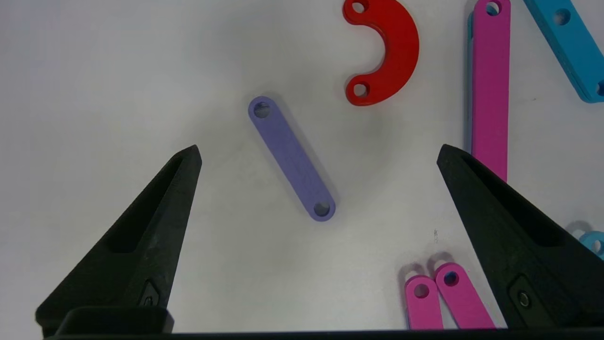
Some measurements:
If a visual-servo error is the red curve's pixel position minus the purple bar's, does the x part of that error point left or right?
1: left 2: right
2: right
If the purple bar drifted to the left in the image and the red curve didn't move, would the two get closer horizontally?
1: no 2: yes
1: no
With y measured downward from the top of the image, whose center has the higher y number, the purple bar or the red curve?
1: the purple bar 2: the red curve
1: the purple bar
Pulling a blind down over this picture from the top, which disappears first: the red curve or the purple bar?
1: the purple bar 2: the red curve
2: the red curve
